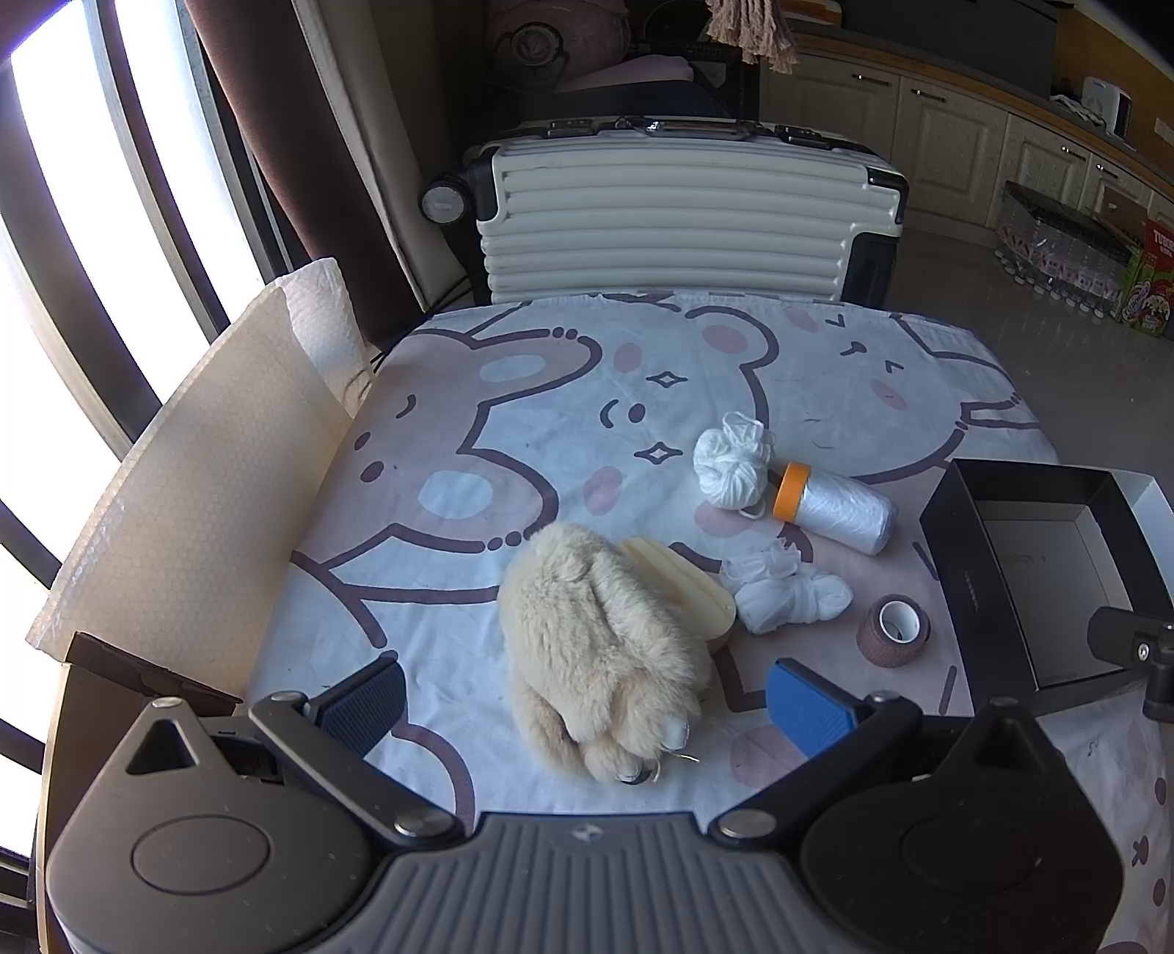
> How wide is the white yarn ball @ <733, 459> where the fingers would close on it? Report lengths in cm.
That'd be about 5.5cm.
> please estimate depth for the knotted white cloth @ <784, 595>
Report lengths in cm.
The knotted white cloth @ <784, 595> sits about 31.2cm away.
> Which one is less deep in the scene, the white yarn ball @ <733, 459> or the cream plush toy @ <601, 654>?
The cream plush toy, I think.
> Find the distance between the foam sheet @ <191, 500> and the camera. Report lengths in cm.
About 34.3cm.
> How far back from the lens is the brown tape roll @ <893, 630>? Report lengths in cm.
I'd estimate 31.1cm.
